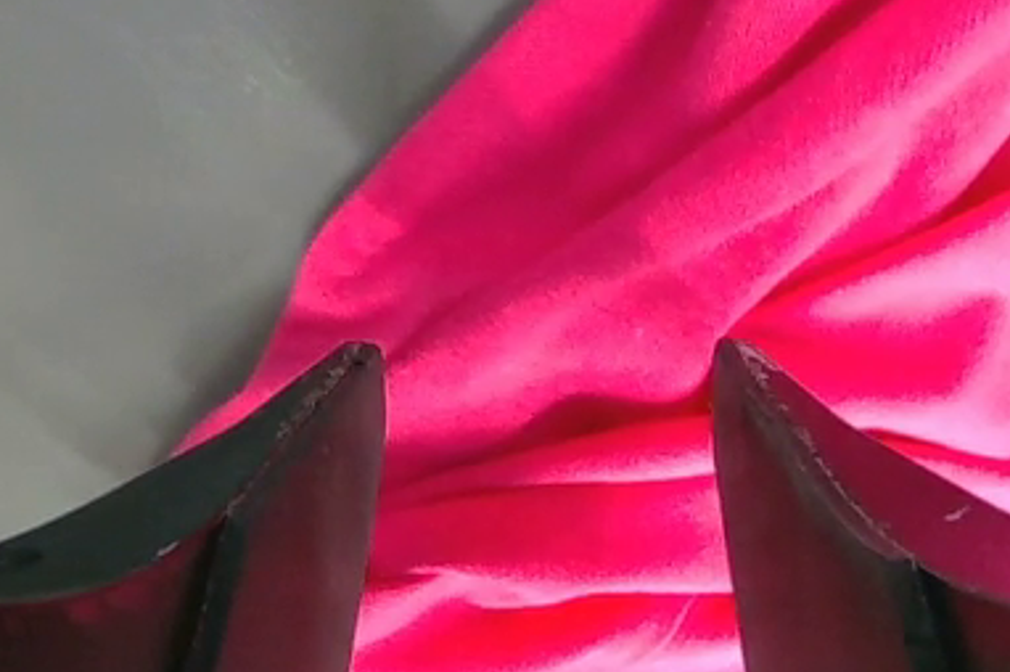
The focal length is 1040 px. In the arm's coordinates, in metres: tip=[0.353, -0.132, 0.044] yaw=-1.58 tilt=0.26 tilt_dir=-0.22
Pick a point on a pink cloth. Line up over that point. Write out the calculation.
Pink cloth: at (955, 85)
Spot straight below the gripper: (540, 324)
Offset right in the image ≈ 0.056 m
Offset up in the image ≈ 0.040 m
Image right, in the arm's axes = (cos(yaw), sin(yaw)) = (cos(-1.58), sin(-1.58)) = (-0.009, -1.000)
Image up, in the arm's axes = (-sin(yaw), cos(yaw)) = (1.000, -0.009)
Move = offset right · image right + offset up · image up = 0.056 · (-0.009, -1.000) + 0.040 · (1.000, -0.009) = (0.039, -0.056) m
Target = tip + move = (0.353, -0.132) + (0.039, -0.056) = (0.392, -0.188) m
Length of the move = √(0.039² + (-0.056)²) = 0.068 m
Lined up before the move (within 0.02 m)? 0.068 ≥ 0.02, so no
